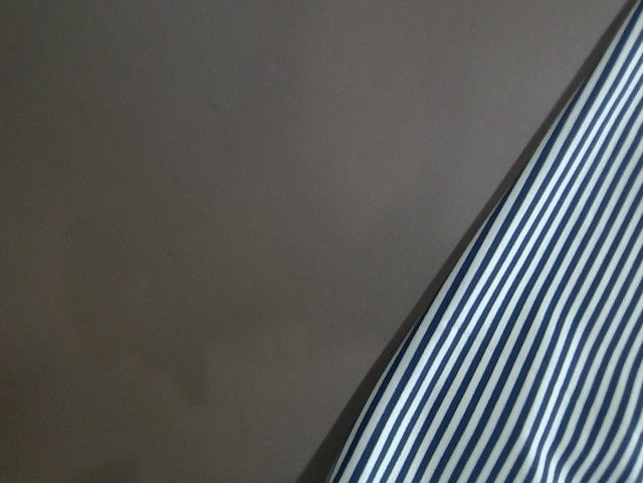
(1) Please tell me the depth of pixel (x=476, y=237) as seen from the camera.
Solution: 0.201 m
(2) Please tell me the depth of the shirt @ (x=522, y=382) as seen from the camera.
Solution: 0.195 m
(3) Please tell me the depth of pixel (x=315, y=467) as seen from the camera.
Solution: 0.194 m
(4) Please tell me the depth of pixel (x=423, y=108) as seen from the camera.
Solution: 0.208 m
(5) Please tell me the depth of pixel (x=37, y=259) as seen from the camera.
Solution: 0.195 m
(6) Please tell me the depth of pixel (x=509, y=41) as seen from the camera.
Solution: 0.213 m
